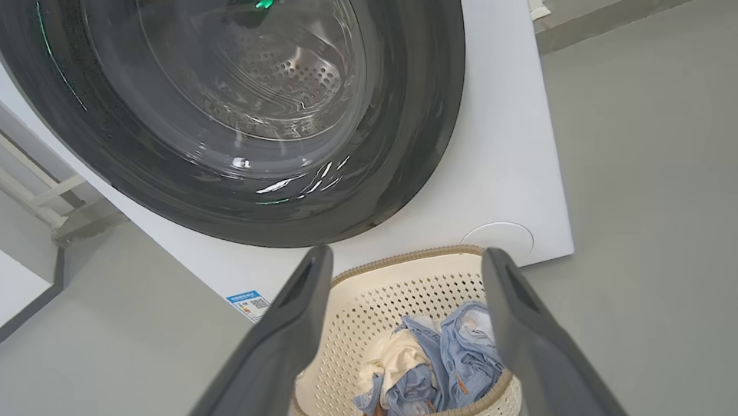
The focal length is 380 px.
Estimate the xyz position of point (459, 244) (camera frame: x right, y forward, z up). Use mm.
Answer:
(131, 544, -53)

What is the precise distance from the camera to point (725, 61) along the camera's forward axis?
0.696 meters

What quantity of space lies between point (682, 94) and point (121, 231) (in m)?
1.876

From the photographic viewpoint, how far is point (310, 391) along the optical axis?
487 mm

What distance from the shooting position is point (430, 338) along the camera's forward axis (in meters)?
0.499

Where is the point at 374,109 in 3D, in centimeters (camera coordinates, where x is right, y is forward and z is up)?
(0.6, 41.4, 10.7)

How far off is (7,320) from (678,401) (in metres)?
2.067

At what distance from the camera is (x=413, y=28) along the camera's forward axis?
0.326m

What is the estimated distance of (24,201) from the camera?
62.24 inches

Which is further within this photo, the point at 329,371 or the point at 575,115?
the point at 575,115

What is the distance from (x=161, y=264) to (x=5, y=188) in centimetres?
92.4

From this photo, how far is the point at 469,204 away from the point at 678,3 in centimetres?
97.2

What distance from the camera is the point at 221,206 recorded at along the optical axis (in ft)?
1.629

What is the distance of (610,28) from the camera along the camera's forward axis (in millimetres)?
981

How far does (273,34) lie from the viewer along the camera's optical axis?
42.1 cm

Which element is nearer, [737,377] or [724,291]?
[737,377]

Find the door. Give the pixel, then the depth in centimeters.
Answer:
[427, 74], 34.9 centimeters

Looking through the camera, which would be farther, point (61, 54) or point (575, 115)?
point (575, 115)
